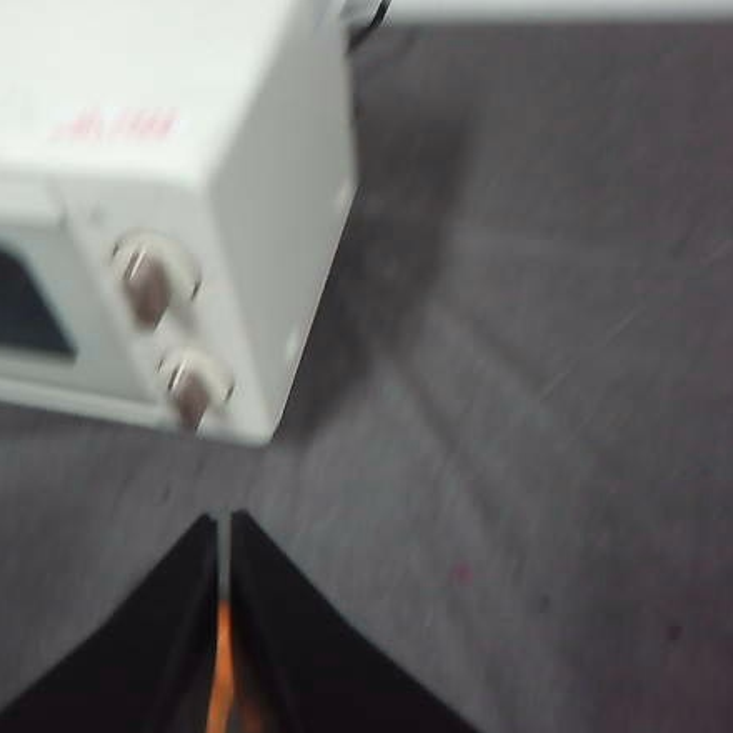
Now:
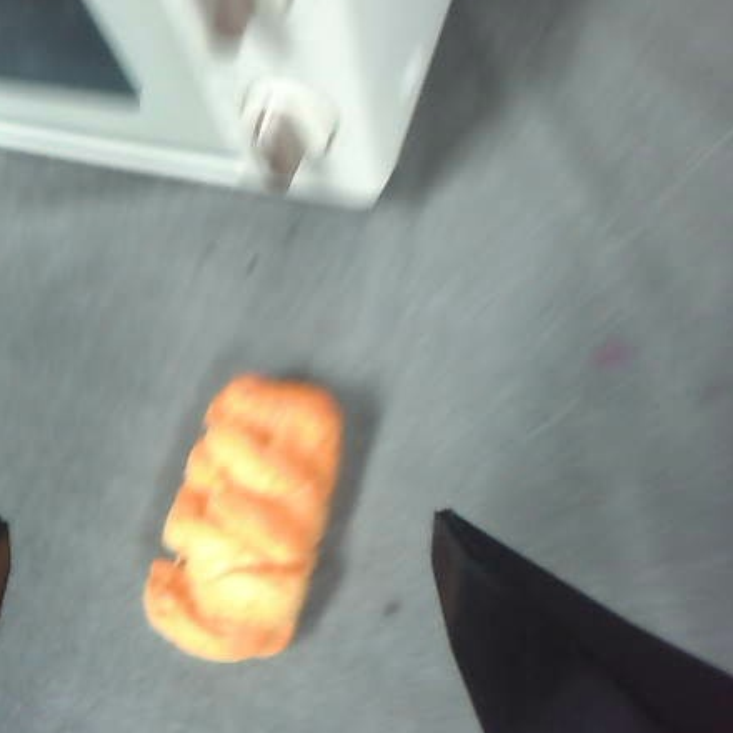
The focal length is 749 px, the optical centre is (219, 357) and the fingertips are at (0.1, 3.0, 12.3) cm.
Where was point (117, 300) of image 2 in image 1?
[43, 526]
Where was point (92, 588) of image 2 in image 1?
out of view
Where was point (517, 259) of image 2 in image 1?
[384, 491]
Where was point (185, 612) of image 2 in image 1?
out of view
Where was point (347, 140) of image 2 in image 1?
[242, 393]
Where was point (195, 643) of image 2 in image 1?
out of view
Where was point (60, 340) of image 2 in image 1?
out of view
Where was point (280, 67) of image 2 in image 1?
[188, 341]
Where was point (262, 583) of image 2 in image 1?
out of view
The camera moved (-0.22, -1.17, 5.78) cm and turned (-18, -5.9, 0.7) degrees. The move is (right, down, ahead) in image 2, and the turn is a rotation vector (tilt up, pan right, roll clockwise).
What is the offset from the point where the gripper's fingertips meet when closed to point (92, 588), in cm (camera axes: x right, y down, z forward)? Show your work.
Match in image 1: out of view, so can't triangulate
Estimated depth ≈ 32.3 cm
Right of the camera = (x − centre x) × depth ÷ focal length = (92 − 219) × 32.3 ÷ 749 = -5.5 cm
Down from the camera = (y − centre y) × depth ÷ focal length = (588 − 357) × 32.3 ÷ 749 = 10.0 cm
Offset = (right, down, depth) − fingertips = (-5.5, 10.0, 32.3) − (0.1, 3.0, 12.3) = (-5.6, 7.0, 20.0) cm
Would closing now pinch that exact spot? no
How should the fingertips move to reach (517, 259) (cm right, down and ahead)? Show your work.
Match in image 1: (384, 491)
Lens distortion: small
With the camera's turn undone = (384, 491) rotated by (18, 5.9, -0.7) degrees = (467, 251)
Shift in x = 467 − 517 = -50 px
Pixels from centre = 467 − 219 = 248 px
Depth = (focal length × move right − pixels from centre × move ahead) ÷ shift = (749 × (-0.22) − 248 × 5.78) ÷ (-50) = (-164.78 − 1433.44) ÷ (-50) = -1598.22 ÷ (-50) = 32.0 cm
Right of the camera = (x − centre x) × depth ÷ focal length = (517 − 219) × 32.0 ÷ 749 = 12.7 cm
Down from the camera = (y − centre y) × depth ÷ focal length = (259 − 357) × 32.0 ÷ 749 = -4.2 cm
Offset = (right, down, depth) − fingertips = (12.7, -4.2, 32.0) − (0.1, 3.0, 12.3) = (12.6, -7.2, 19.7) cm
Would closing now pinch that exact spot? no
